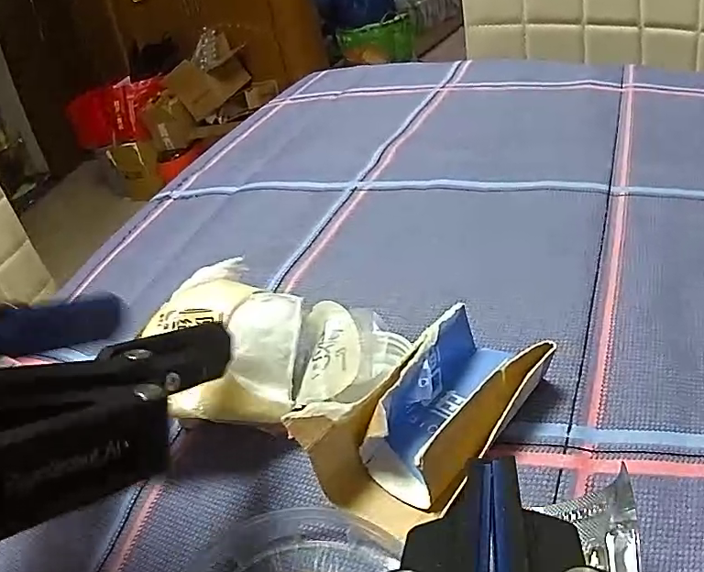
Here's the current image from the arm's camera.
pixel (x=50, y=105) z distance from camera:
3.17 metres.
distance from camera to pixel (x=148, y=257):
0.34 metres.
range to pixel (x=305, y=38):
2.18 metres.
